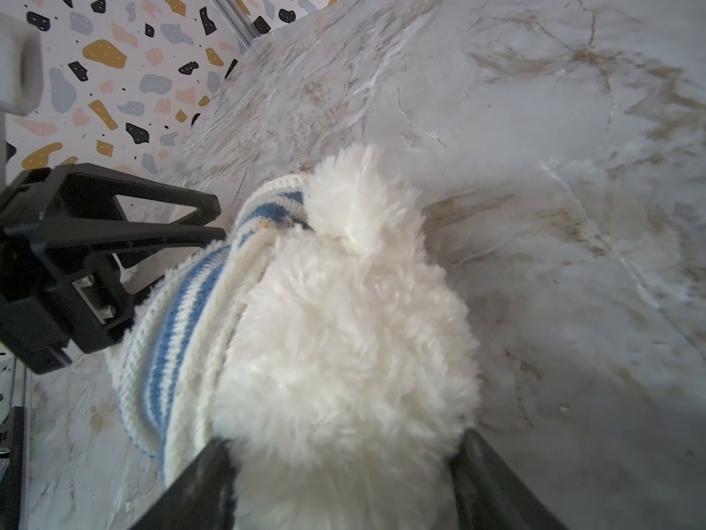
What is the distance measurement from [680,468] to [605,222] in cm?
8.9

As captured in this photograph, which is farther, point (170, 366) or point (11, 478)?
point (11, 478)

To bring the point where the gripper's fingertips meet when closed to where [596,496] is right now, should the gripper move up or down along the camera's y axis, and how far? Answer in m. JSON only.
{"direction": "down", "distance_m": 0.024}

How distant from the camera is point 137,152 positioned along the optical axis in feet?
1.968

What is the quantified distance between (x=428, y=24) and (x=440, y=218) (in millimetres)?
225

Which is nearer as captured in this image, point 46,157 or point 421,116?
point 421,116

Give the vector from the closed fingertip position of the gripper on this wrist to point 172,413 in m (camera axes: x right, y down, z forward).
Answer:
(-0.049, -0.009, -0.009)

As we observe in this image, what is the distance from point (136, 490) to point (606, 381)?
0.301m

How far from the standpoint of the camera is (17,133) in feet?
1.588

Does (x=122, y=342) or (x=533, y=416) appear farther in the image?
(x=122, y=342)

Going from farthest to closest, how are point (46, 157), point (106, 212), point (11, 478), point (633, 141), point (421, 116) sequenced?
1. point (46, 157)
2. point (11, 478)
3. point (421, 116)
4. point (106, 212)
5. point (633, 141)

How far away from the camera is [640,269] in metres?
0.125

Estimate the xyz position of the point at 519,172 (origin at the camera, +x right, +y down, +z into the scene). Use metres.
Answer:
(0.095, -0.050, 0.173)

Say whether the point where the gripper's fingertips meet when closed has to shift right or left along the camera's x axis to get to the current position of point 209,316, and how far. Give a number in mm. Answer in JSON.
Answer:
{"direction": "left", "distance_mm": 41}

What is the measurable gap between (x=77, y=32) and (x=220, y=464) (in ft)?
2.460

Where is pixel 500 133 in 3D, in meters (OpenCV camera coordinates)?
(0.094, -0.079, 0.192)

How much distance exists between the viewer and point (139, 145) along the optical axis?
1.964 ft

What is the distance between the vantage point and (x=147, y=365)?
10.1 cm

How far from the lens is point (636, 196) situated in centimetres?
13.8

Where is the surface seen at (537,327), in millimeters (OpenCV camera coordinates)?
(82, 26, 135)

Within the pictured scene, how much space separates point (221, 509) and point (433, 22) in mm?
373

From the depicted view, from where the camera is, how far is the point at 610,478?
4.12 inches

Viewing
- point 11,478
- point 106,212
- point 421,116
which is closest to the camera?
point 106,212

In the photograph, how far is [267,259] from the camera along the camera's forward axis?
0.098 m

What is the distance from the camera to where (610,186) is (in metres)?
0.145

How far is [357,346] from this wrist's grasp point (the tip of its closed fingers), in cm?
3.6

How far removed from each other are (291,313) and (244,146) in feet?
1.256
